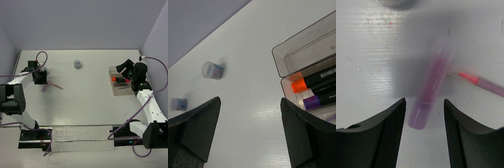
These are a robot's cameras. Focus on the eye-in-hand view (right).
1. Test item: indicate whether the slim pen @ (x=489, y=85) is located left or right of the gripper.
right
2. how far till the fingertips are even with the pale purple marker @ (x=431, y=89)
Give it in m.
0.024 m
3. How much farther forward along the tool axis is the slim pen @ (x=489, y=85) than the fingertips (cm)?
3.3 cm
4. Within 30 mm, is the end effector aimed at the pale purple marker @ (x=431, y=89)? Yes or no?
yes
